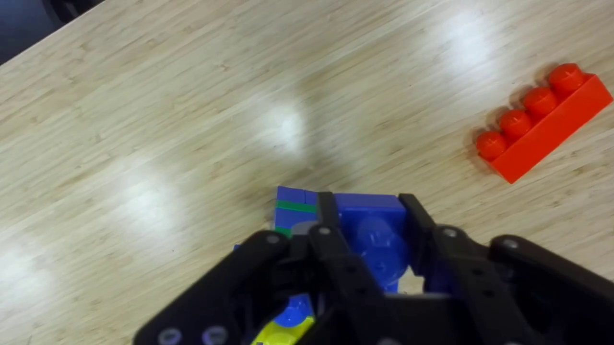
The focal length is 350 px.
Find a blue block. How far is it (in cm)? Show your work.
Position in the image: (289, 194)
Endpoints: (277, 192), (304, 197)
Size in pixels = √((304 - 277)² + (197 - 192)²) = 27 px
Physical size ≈ 3.2 cm
Distance from the camera = focal length × physical size / size in pixels = 350 × 3.2 / 27 = 41.5 cm
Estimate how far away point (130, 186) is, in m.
0.41
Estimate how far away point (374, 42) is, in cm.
36.1
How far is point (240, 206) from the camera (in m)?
0.42
